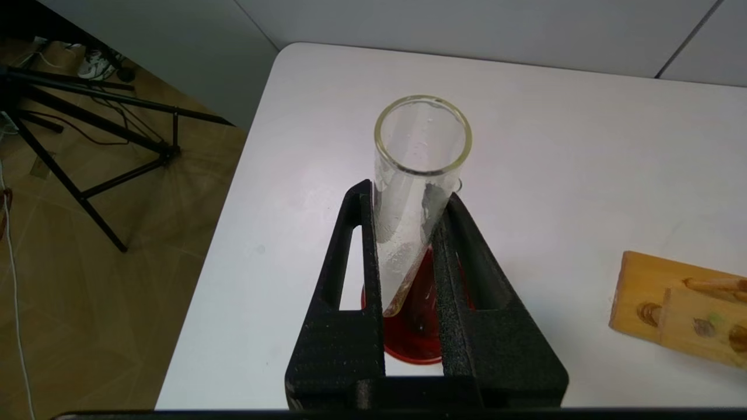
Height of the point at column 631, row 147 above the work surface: 0 cm
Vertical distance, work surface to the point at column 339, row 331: 28 cm
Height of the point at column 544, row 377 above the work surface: 28 cm
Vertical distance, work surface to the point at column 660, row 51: 4 cm
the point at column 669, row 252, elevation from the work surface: 0 cm
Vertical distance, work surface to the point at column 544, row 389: 28 cm
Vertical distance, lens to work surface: 36 cm
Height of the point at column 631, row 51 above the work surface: 4 cm
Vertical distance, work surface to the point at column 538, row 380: 28 cm
